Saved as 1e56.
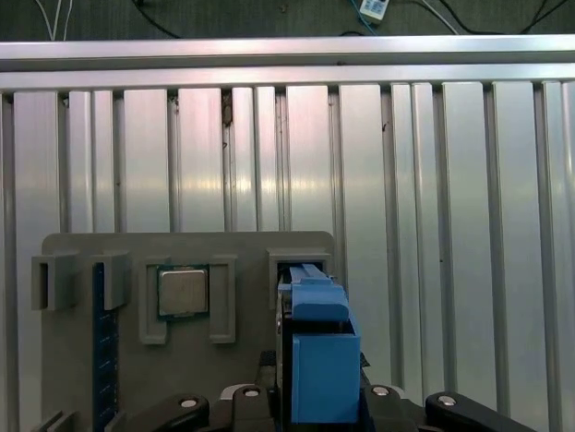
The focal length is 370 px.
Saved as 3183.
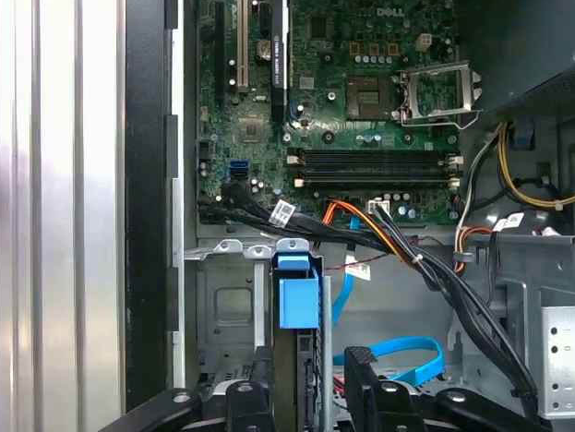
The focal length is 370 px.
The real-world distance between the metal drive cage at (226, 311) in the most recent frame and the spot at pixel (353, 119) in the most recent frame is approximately 0.215 meters.
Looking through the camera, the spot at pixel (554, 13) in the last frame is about 0.241 meters away.
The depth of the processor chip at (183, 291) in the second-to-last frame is 0.250 meters.
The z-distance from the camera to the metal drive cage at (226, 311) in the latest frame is 0.344 meters.
